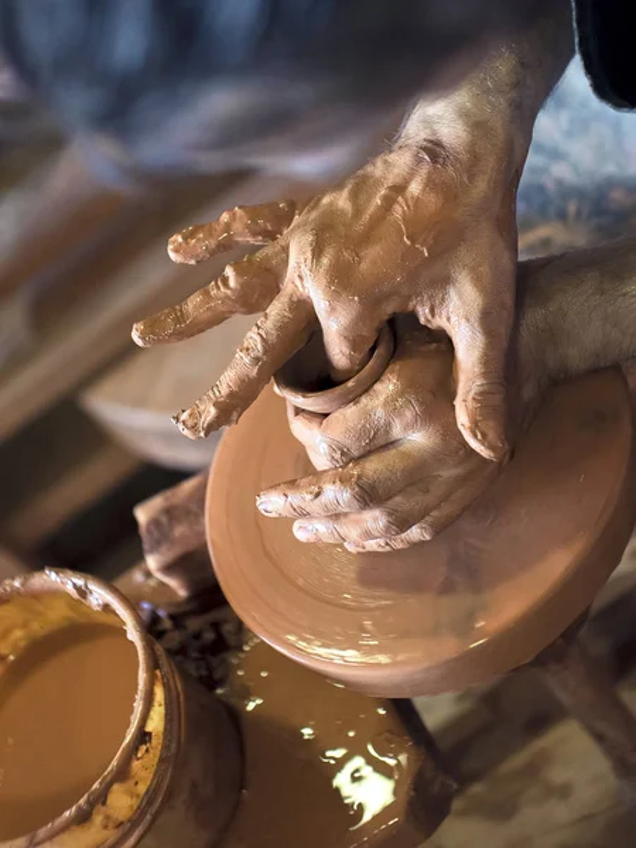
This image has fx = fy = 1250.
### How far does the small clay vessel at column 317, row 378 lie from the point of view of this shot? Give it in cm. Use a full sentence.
The small clay vessel at column 317, row 378 sits 62 cm from the camera.

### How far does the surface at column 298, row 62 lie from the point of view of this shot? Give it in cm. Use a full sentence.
The surface at column 298, row 62 sits 32 cm from the camera.

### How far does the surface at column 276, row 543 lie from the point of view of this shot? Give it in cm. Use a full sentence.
The surface at column 276, row 543 sits 66 cm from the camera.

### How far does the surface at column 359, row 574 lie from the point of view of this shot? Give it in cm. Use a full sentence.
The surface at column 359, row 574 sits 63 cm from the camera.

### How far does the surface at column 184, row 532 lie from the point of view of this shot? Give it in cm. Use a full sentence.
The surface at column 184, row 532 sits 79 cm from the camera.

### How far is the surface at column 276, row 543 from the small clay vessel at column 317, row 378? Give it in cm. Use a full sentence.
Between the surface at column 276, row 543 and the small clay vessel at column 317, row 378, the distance is 10 cm.

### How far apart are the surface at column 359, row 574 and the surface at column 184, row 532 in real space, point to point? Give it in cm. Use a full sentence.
A string stretched from the surface at column 359, row 574 to the surface at column 184, row 532 would measure 19 cm.

